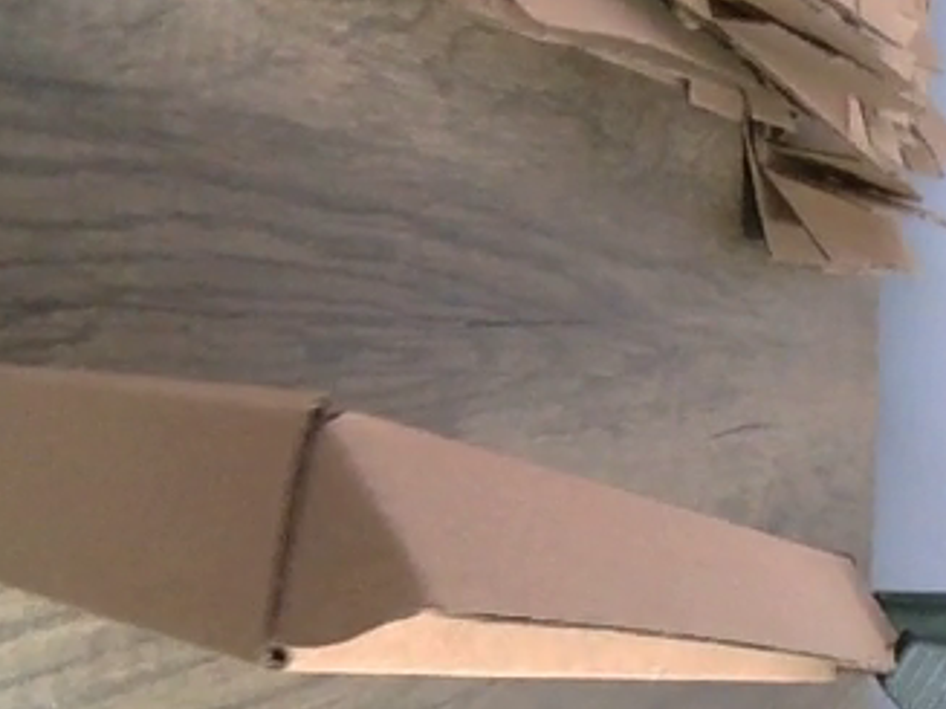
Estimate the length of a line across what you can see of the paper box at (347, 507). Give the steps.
Physical span ≈ 3.1 cm
Endpoints: (302, 670), (374, 416)
Span in pixels = √((374 - 302)² + (670 - 416)²) = 264 px
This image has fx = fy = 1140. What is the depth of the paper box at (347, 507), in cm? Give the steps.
Distance = focal length × physical span / span in pixels = 1140 × 3.1 / 264 = 13.4 cm
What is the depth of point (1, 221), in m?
0.24
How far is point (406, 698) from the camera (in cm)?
35.3
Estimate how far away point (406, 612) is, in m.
0.12
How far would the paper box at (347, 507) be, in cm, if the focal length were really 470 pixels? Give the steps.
Distance = focal length × physical span / span in pixels = 470 × 3.1 / 264 = 5.5 cm
